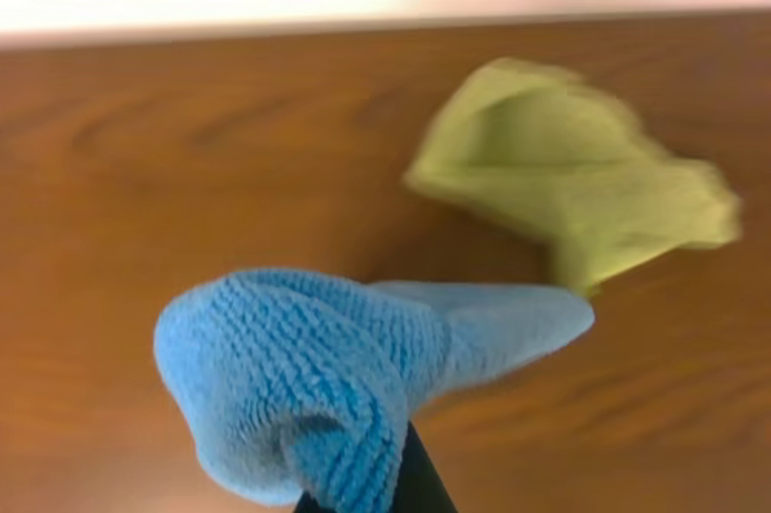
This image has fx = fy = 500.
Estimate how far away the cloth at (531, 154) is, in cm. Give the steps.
Actual size ≈ 19.8 cm
Opposite edges: (448, 101), (676, 247)
Apparent size = sqrt((676 - 448)^2 + (247 - 101)^2) = 271 px
Depth = focal length * actual size / apparent size = 500 * 19.8 / 271 = 36.5 cm
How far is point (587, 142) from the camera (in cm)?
36.2
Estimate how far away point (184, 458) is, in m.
0.365
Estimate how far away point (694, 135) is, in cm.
39.9
